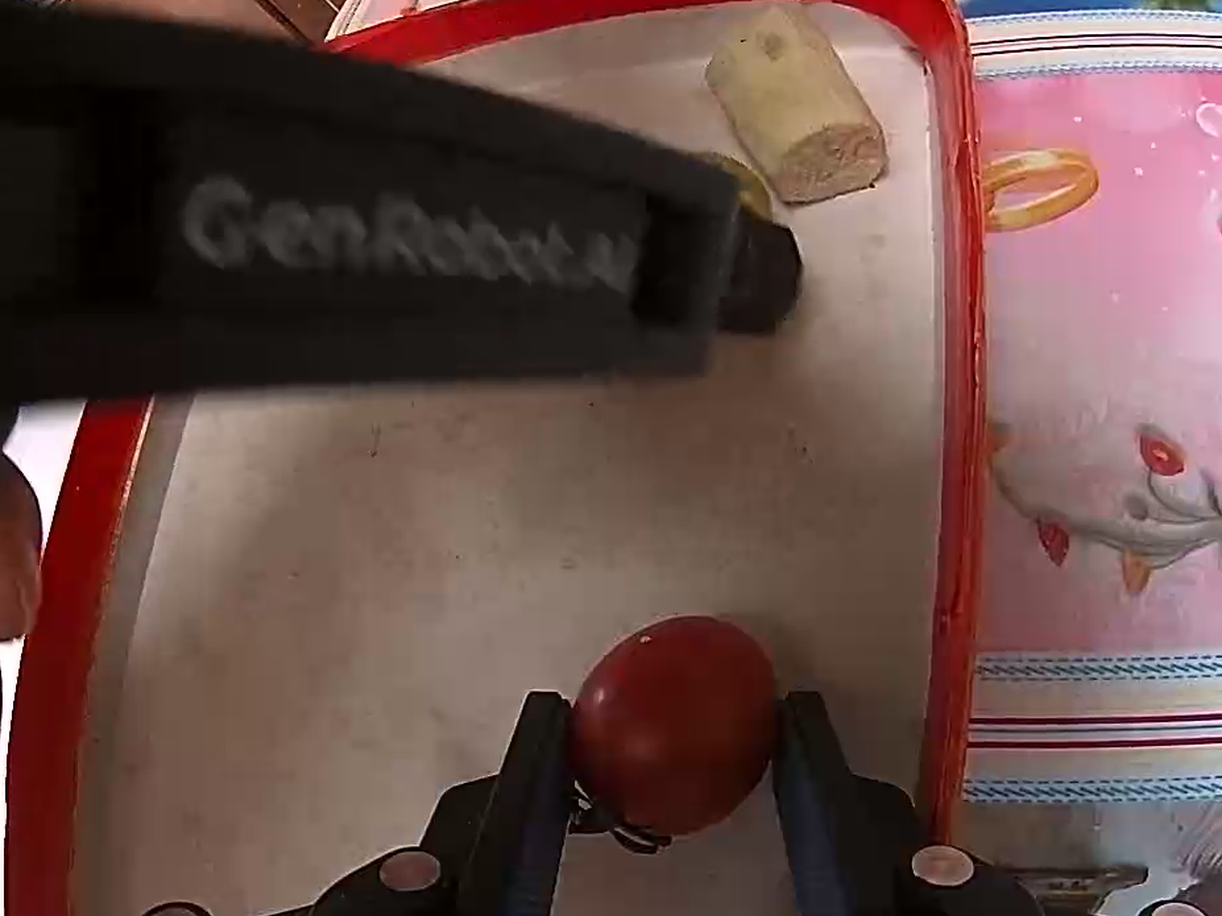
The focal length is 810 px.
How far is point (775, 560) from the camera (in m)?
0.14
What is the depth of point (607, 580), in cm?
14.5
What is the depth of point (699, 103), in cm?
17.2
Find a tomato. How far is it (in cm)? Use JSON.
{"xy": [679, 709], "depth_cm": 10.8}
